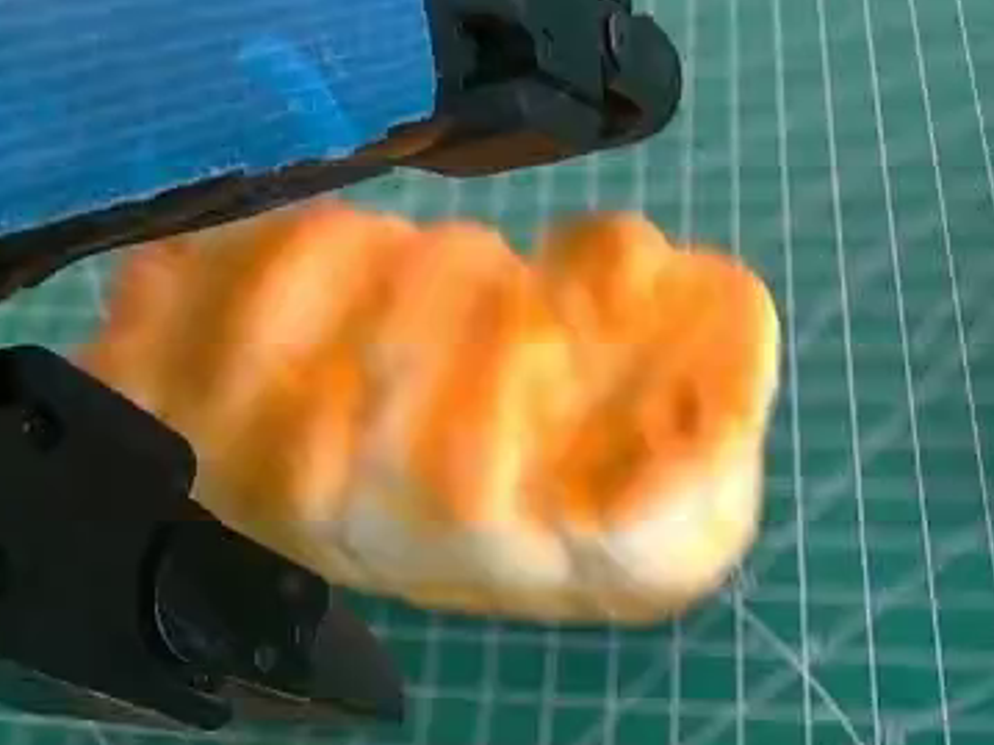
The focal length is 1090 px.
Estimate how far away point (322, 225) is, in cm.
17.0
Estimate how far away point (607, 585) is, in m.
0.15
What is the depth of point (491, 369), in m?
0.16
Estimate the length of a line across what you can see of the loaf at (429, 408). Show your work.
Physical span ≈ 6.0 cm
Opposite edges: (420, 605), (438, 223)
Span in pixels = √((438 − 420)² + (605 − 223)²) = 382 px
